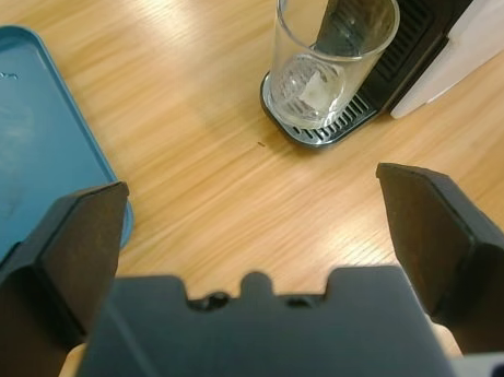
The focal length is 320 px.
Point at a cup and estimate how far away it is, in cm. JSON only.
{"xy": [329, 40], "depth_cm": 25.9}
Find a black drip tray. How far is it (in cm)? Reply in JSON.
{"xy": [358, 112], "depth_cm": 27.0}
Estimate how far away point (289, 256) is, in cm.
25.9
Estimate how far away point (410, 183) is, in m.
0.10
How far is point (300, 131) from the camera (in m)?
0.26
